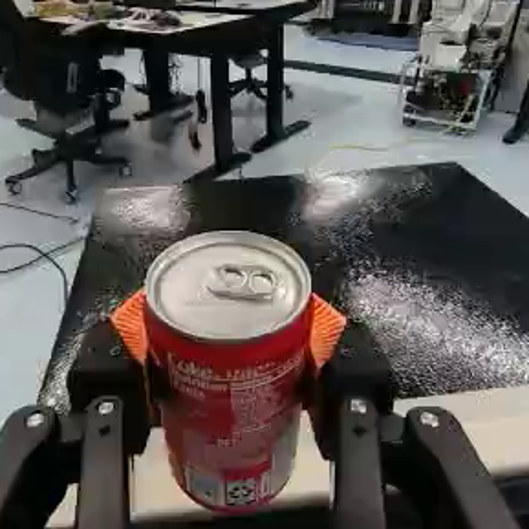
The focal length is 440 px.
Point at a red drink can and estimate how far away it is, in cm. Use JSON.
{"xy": [231, 405], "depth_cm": 14.2}
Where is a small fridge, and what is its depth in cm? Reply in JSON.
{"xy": [416, 277], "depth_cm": 39.0}
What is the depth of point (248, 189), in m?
0.540
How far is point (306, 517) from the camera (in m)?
0.234
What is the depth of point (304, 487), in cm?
24.2
